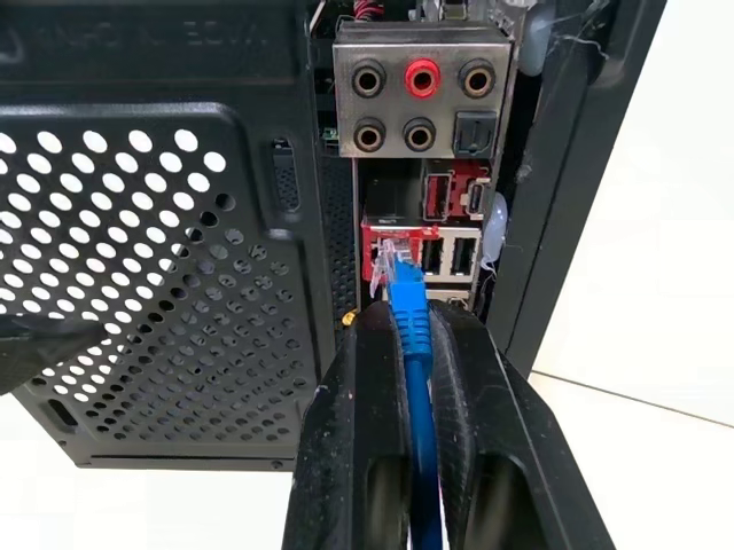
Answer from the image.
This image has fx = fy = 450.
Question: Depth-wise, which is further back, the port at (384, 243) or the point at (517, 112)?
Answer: port at (384, 243)

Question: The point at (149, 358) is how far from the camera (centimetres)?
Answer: 15.8

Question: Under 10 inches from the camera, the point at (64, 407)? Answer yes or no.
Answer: yes

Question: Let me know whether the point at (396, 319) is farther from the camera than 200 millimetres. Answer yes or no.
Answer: no

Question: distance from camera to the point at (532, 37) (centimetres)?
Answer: 9.1

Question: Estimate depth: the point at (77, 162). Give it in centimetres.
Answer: 10.7

